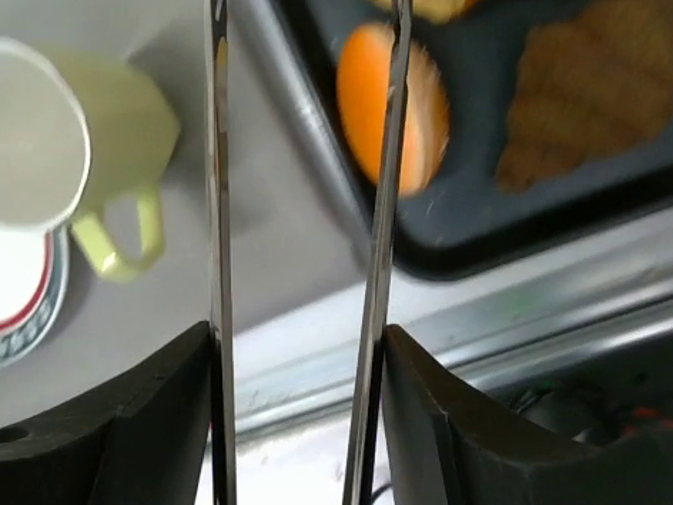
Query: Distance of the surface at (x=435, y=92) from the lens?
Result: Around 28.1 centimetres
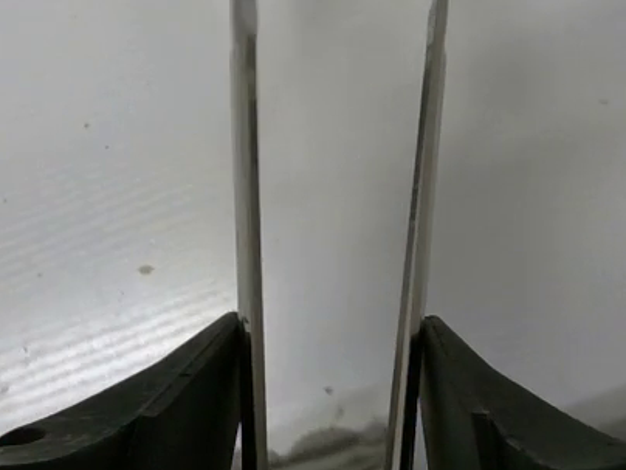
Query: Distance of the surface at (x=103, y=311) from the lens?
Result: Around 23.8 centimetres
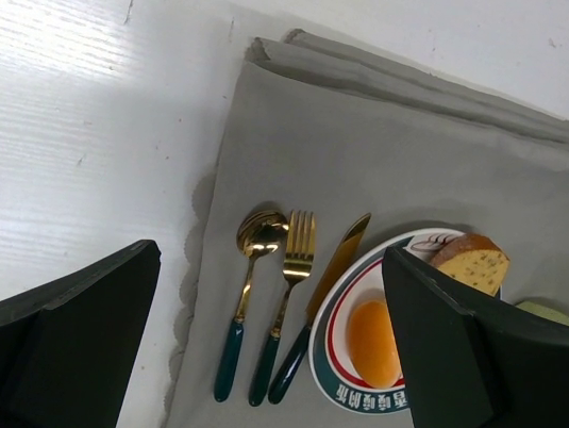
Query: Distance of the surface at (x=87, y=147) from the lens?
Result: Around 27.5 centimetres
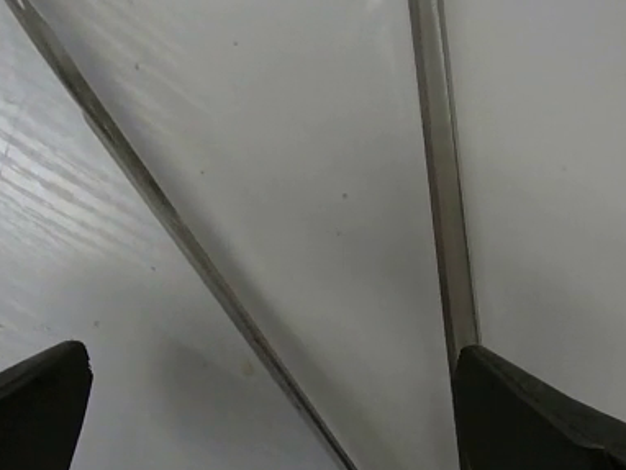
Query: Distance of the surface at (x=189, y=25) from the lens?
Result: Around 18.5 centimetres
